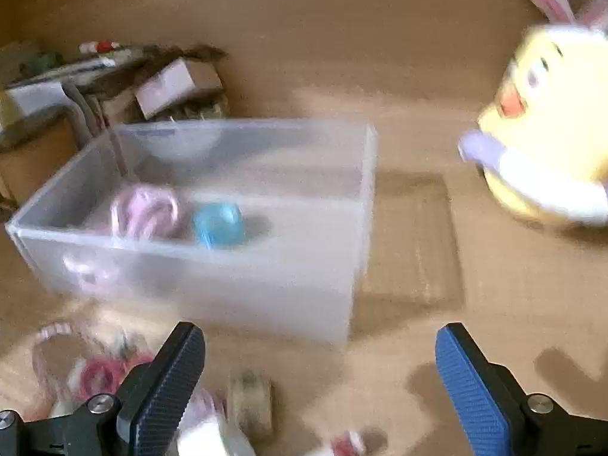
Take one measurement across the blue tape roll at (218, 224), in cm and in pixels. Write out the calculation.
True span ≈ 4.3 cm
Opposite edges: (192, 225), (245, 225)
Span in the image = 245 - 192 = 53 px
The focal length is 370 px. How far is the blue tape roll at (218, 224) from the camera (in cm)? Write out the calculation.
Depth = focal length * true span / span in the image = 370 * 4.3 / 53 = 30.0 cm
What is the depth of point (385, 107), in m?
0.390
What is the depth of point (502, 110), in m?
0.273
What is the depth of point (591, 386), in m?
0.177
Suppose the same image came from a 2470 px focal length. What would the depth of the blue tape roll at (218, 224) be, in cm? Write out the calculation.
Depth = focal length * true span / span in the image = 2470 * 4.3 / 53 = 200.4 cm
